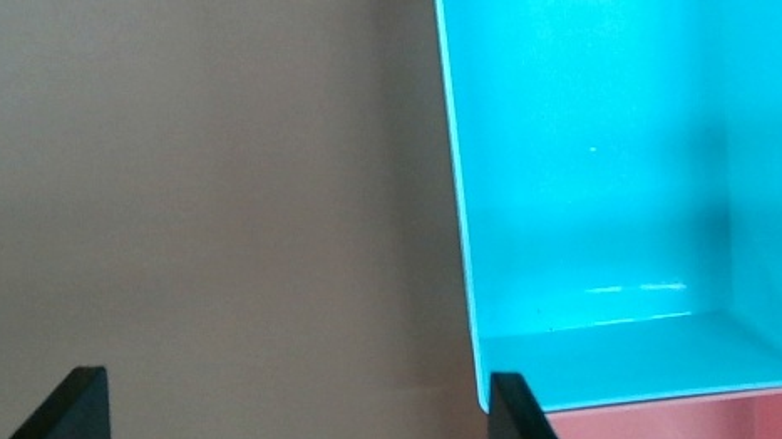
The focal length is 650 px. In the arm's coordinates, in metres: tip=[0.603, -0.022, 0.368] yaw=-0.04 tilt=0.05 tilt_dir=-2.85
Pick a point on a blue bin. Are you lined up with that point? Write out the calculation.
Blue bin: at (635, 67)
Going straight down, the gripper lands at: (350, 164)
Error right in the image ≈ 0.226 m
Error up in the image ≈ 0.074 m
Image right, in the arm's axes = (cos(yaw), sin(yaw)) = (cos(-0.04), sin(-0.04)) = (0.999, -0.040)
Image up, in the arm's axes = (-sin(yaw), cos(yaw)) = (0.040, 0.999)
Move = error right * image right + error up * image up = 0.226 * (0.999, -0.040) + 0.074 * (0.040, 0.999) = (0.229, 0.065) m
Target = tip + move = (0.603, -0.022) + (0.229, 0.065) = (0.832, 0.043) m
Distance to move = sqrt(0.229^2 + 0.065^2) = 0.238 m
Lined up (within 0.02 m)? 0.238 >= 0.02, so no
